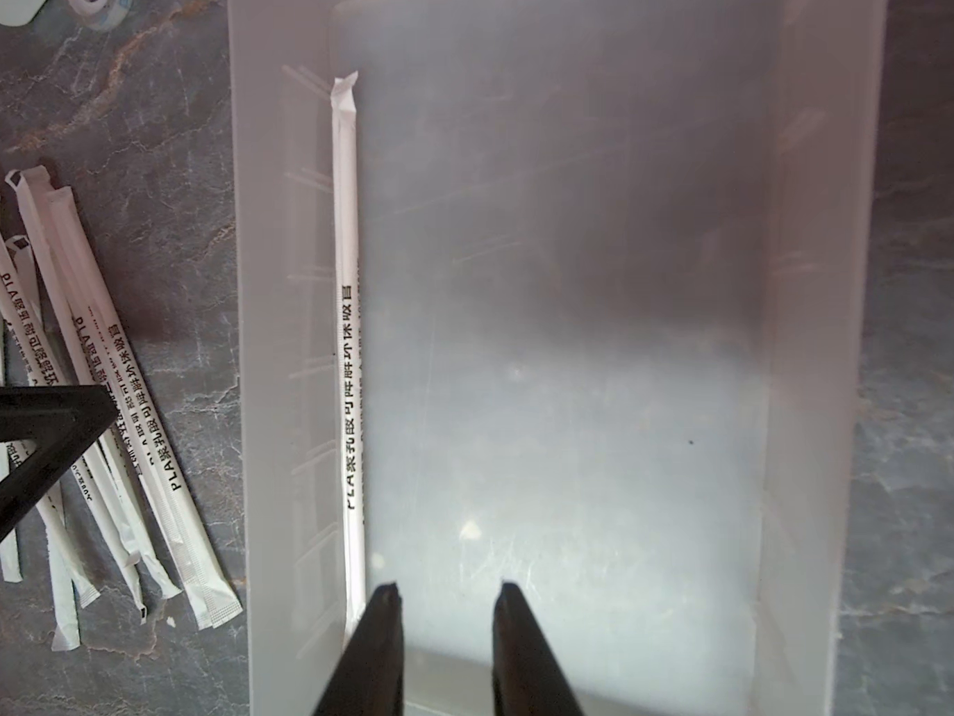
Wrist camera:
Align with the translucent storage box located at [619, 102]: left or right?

right

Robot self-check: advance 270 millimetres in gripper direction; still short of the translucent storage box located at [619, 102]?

no

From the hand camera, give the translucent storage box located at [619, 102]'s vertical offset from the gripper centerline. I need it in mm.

up by 87 millimetres

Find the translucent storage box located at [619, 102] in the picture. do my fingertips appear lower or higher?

lower

